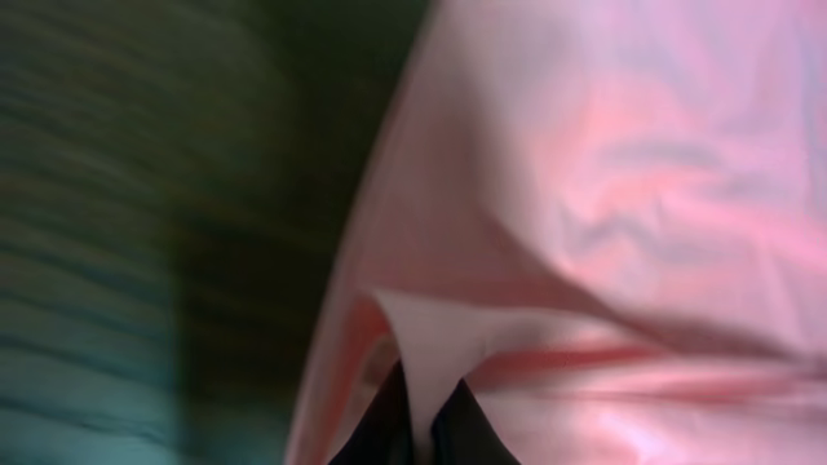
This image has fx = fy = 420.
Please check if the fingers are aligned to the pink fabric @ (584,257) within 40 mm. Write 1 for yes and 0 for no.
0
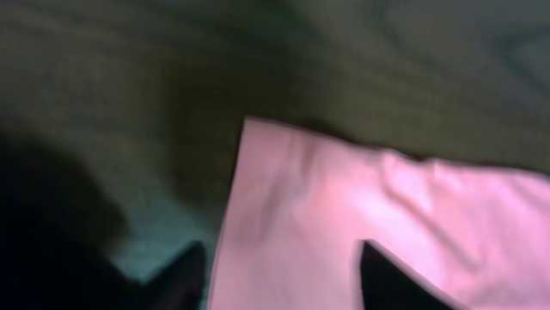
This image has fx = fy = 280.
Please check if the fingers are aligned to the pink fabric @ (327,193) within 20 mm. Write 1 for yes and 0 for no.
0
